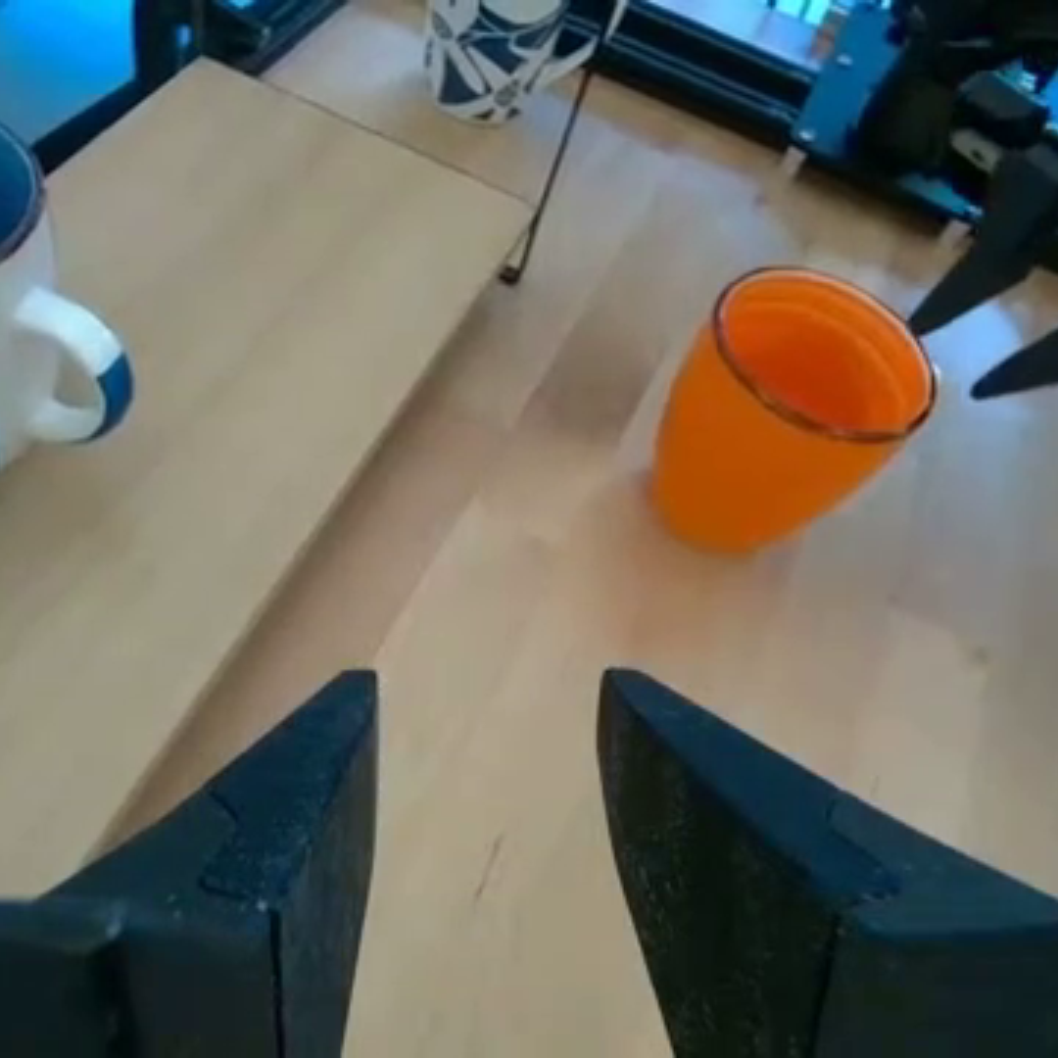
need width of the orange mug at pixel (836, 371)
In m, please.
Roughly 0.083 metres.

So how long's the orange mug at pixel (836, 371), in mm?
About 122 millimetres, I think.

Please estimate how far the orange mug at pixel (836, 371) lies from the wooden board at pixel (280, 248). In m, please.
Around 0.243 metres, point to point.

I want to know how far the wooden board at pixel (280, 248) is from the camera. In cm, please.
Approximately 42.7 centimetres.

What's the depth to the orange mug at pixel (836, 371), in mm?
It's roughly 385 millimetres from the lens.

